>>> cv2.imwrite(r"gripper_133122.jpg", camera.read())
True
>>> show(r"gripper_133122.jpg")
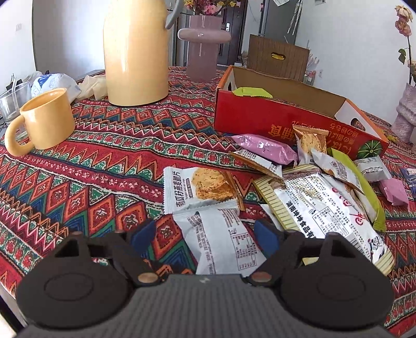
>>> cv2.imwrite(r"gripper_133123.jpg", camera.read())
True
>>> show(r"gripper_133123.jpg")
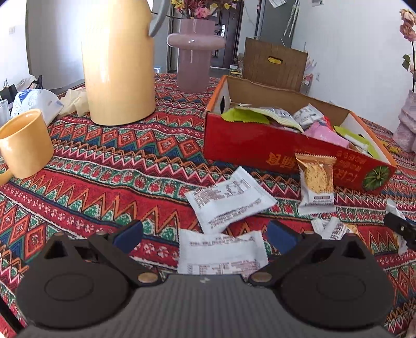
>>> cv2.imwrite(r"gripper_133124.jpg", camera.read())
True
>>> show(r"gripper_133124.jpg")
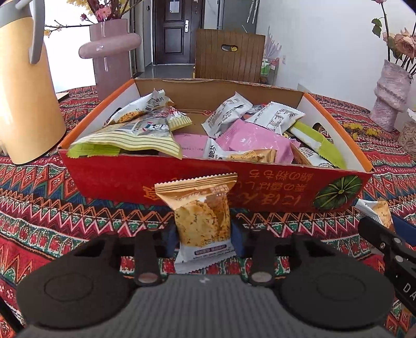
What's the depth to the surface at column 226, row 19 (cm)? approximately 212.6 centimeters
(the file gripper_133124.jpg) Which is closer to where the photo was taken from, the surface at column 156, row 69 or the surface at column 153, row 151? the surface at column 153, row 151
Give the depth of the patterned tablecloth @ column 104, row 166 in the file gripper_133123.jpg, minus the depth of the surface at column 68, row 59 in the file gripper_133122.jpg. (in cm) -207.0 centimeters
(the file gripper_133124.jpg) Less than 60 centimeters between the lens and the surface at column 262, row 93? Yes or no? yes
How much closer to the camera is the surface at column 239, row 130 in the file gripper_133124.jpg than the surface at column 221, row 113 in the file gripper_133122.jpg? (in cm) 4.3 centimeters
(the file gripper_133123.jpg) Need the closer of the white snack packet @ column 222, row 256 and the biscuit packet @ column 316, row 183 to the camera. the white snack packet
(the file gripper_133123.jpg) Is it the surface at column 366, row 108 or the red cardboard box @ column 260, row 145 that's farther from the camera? the surface at column 366, row 108
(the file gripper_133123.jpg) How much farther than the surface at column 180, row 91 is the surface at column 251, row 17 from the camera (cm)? approximately 264.1 centimeters
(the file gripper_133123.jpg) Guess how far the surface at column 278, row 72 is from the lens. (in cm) approximately 101.0 centimeters
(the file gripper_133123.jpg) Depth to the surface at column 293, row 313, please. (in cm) approximately 4.0 centimeters
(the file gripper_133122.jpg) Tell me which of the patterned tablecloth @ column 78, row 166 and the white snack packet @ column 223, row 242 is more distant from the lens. the patterned tablecloth
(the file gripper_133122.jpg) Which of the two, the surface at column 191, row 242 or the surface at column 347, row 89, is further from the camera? the surface at column 347, row 89
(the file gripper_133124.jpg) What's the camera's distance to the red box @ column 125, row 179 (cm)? approximately 16.3 centimeters
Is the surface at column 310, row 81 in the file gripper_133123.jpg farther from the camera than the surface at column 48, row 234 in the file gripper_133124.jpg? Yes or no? yes
